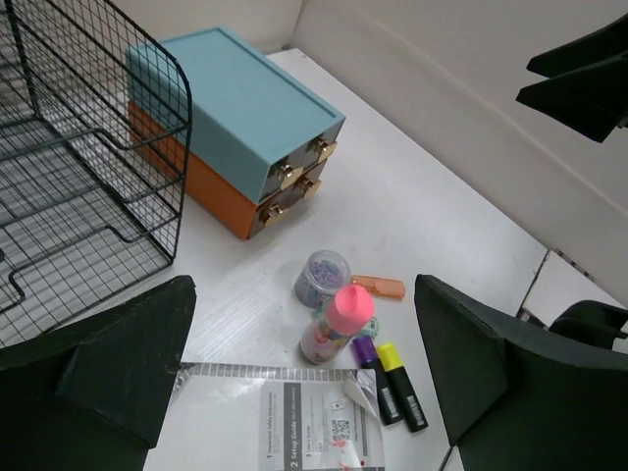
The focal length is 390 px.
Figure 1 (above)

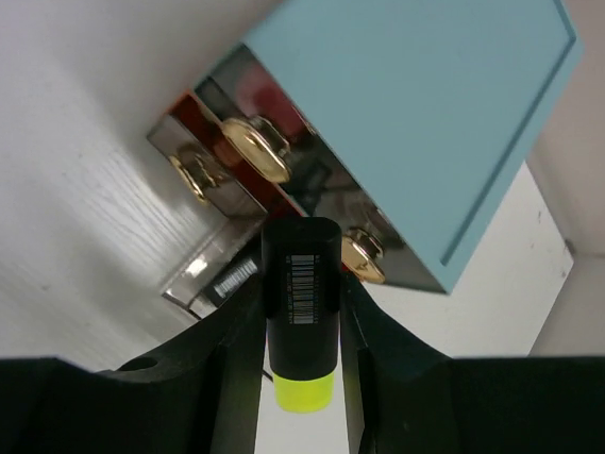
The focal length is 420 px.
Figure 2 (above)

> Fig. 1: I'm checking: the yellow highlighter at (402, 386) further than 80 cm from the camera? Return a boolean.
false
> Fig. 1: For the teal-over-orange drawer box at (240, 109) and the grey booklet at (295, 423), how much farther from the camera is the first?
6.0 cm
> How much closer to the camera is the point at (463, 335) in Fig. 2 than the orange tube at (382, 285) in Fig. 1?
9.5 cm
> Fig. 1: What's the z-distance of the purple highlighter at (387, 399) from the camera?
44.6 cm
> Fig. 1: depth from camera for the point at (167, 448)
35.9 cm
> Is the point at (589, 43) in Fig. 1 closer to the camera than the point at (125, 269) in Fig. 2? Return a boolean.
false
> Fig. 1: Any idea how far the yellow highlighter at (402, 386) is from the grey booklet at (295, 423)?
14.2 cm
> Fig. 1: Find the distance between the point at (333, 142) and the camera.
52.0 cm
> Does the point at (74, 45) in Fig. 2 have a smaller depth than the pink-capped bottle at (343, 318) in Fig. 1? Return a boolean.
true
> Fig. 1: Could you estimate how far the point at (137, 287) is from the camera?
43.9 cm
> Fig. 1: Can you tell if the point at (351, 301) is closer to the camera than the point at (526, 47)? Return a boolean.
true
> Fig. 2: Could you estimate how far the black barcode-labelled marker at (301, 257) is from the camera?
12.7 cm
